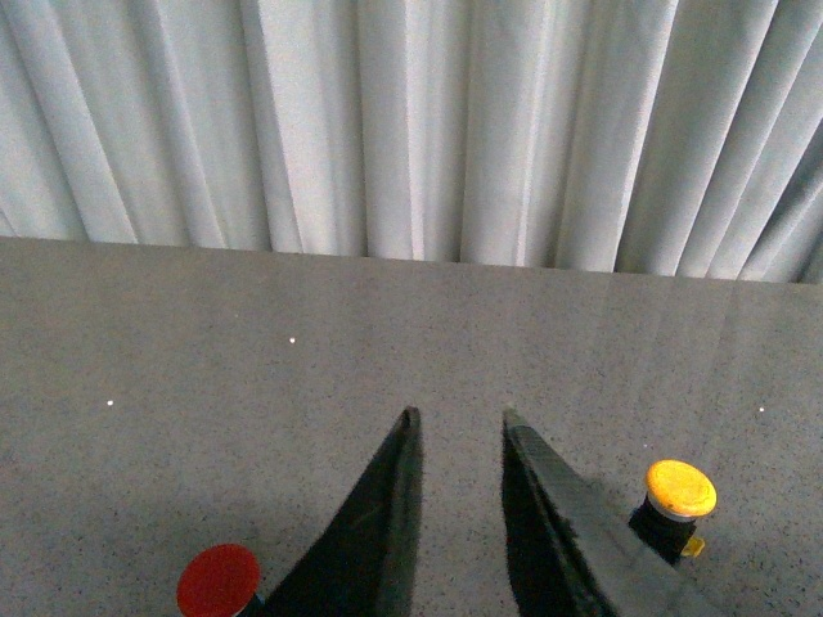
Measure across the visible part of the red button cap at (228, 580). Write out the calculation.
Real span ≈ 3.6 cm
Opposite edges: (179, 580), (260, 580)
Span in the image = 260 - 179 = 81 px
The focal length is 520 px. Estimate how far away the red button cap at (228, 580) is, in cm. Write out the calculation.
Depth = focal length × real span / span in the image = 520 × 3.6 / 81 = 23.1 cm
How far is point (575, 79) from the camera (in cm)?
58.5
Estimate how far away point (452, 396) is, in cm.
46.5
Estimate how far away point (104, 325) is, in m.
0.56
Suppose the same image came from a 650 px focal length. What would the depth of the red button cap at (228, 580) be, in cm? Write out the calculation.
Depth = focal length × real span / span in the image = 650 × 3.6 / 81 = 28.9 cm
